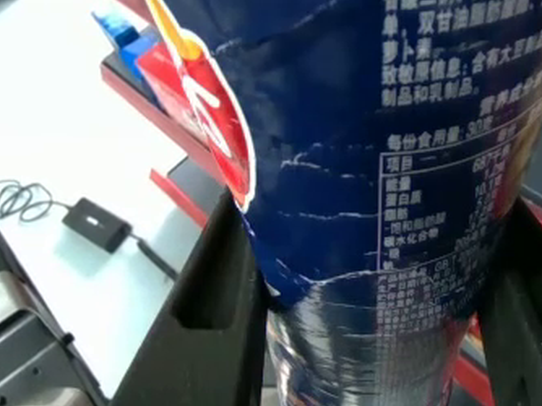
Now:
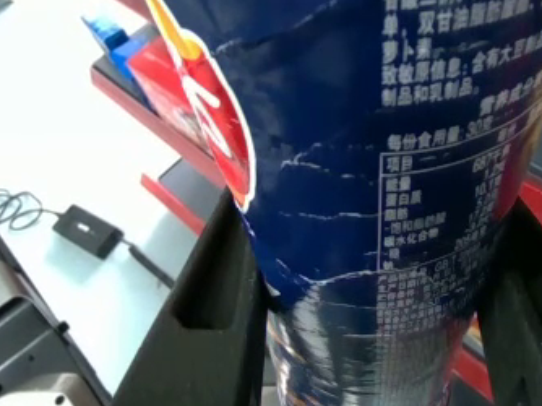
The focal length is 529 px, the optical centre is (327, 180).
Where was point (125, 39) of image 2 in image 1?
[136, 36]
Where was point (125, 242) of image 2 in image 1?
[134, 237]
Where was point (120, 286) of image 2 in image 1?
[128, 281]
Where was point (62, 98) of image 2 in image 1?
[73, 89]
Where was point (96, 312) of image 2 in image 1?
[103, 308]
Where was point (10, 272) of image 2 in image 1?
[16, 282]
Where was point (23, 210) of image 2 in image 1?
[33, 201]
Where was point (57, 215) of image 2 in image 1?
[67, 207]
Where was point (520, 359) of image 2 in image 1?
on the gripper
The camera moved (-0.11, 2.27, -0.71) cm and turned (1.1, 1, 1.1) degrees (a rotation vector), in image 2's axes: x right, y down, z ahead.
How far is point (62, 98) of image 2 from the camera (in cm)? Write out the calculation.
Match in image 1: (73, 89)
Lens distortion: small
Without the rotation = (73, 89) rotated by (-1.1, -1, -1.1) degrees = (61, 104)
Shift in y = 104 - 98 = 6 px, too small to triangulate
Depth: about 173.2 cm
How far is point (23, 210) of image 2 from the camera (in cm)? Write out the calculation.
Match in image 1: (33, 201)
Lens distortion: small
Without the rotation = (33, 201) rotated by (-1.1, -1, -1.1) degrees = (21, 217)
Shift in y = 217 - 210 = 7 px, too small to triangulate
Depth: about 152.8 cm
